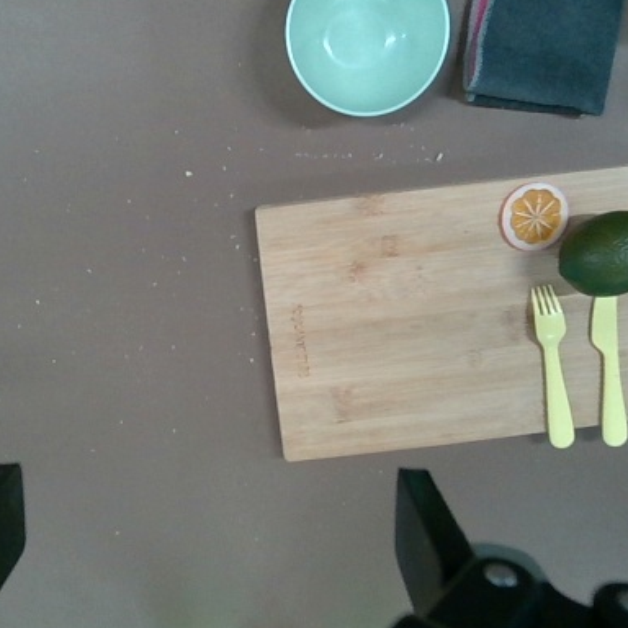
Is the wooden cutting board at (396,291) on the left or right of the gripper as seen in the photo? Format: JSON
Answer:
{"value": "right"}
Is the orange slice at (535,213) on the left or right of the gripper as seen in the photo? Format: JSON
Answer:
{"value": "right"}
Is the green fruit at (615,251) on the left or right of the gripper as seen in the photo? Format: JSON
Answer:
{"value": "right"}
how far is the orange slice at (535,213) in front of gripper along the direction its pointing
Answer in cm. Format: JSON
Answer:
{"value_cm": 36.9}
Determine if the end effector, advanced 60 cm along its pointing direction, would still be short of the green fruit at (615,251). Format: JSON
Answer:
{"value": false}
